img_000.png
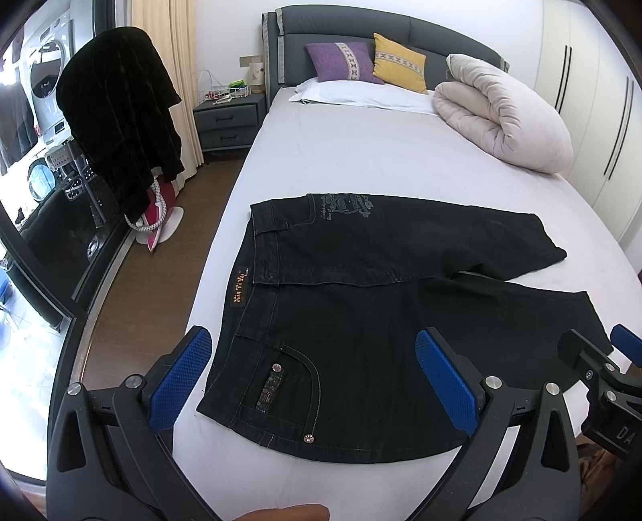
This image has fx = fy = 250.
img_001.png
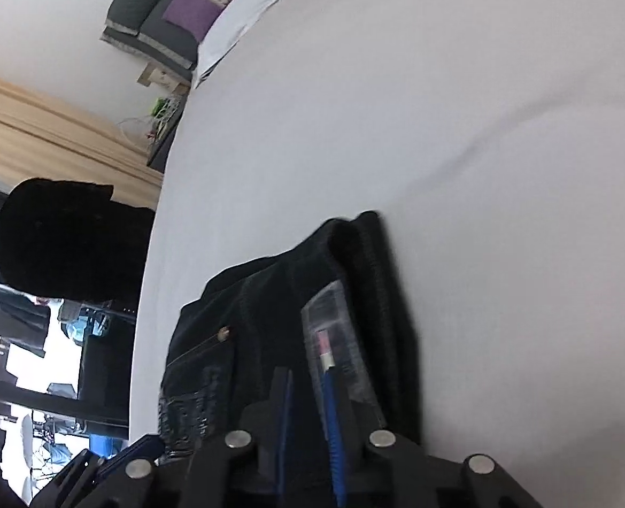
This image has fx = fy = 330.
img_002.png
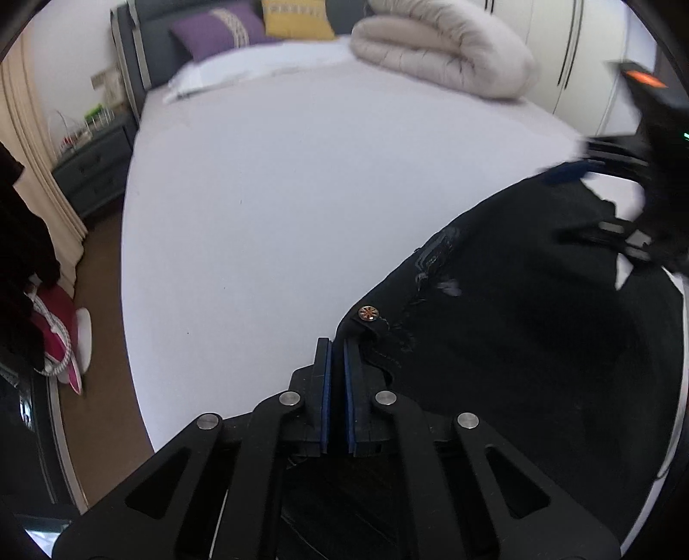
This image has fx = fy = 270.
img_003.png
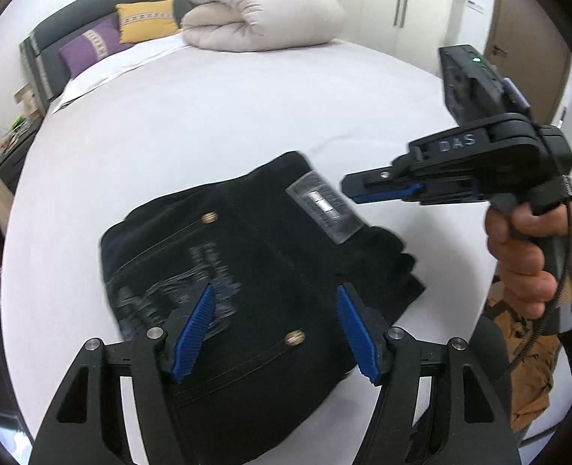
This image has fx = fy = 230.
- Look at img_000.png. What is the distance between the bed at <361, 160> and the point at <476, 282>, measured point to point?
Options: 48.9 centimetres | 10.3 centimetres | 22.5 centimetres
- 48.9 centimetres
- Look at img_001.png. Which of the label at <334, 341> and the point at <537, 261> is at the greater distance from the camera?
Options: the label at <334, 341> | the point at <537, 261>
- the label at <334, 341>
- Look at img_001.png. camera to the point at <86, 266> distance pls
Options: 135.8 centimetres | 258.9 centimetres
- 135.8 centimetres
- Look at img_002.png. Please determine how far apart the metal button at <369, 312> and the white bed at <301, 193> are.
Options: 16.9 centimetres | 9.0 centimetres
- 16.9 centimetres
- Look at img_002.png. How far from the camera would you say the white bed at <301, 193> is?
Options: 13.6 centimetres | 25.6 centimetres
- 25.6 centimetres
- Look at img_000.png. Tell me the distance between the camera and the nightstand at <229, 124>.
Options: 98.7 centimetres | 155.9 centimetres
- 155.9 centimetres
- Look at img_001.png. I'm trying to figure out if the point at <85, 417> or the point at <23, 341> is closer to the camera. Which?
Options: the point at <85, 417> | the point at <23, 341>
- the point at <85, 417>
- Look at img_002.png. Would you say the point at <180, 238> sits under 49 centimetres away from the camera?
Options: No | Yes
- Yes
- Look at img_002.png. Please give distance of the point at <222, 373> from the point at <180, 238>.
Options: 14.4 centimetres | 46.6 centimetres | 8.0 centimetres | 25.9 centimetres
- 14.4 centimetres
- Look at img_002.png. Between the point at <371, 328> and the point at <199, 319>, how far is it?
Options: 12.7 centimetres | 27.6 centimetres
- 12.7 centimetres
